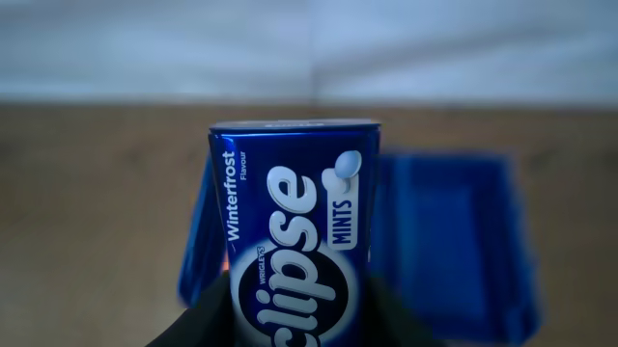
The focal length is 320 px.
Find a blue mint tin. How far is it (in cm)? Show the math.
Position in the image: (289, 231)
Opposite edges: (224, 233), (368, 233)
Apparent size = 368 − 224 = 144 px
Real size ≈ 3.2 cm
Depth = focal length × real size / apparent size = 320 × 3.2 / 144 = 7.1 cm
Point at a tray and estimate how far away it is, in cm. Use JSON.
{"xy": [454, 240], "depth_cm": 34.7}
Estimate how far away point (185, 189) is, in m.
0.402
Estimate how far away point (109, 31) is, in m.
0.368
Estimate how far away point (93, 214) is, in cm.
39.4
